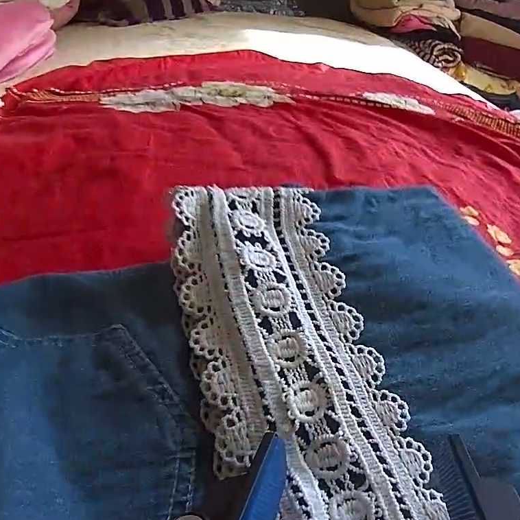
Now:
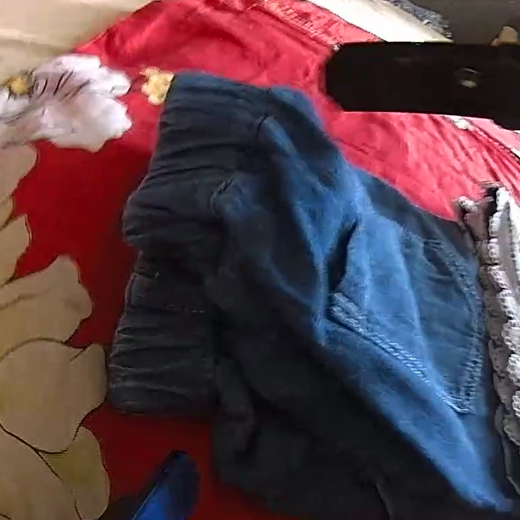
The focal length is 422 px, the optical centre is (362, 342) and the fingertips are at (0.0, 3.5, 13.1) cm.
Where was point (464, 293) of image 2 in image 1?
[147, 398]
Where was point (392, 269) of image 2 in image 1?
[4, 436]
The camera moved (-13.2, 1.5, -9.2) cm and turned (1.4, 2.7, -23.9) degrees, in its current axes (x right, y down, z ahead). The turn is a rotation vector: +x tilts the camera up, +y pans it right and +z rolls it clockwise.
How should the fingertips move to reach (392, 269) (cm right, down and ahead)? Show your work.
Same point in image 1: (4, 436)
Lens distortion: too large to triangulate
Depth ≈ 17.2 cm
Right of the camera = (x - centre x) · depth / focal length = (392 - 362) · 17.2 / 422 = 1.2 cm
Down from the camera = (y - centre y) · depth / focal length = (269 - 342) · 17.2 / 422 = -3.0 cm
Offset = (right, down, depth) - fingertips = (1.2, -3.0, 17.2) - (0.0, 3.5, 13.1) = (1.2, -6.5, 4.1) cm
Between the fingers? no
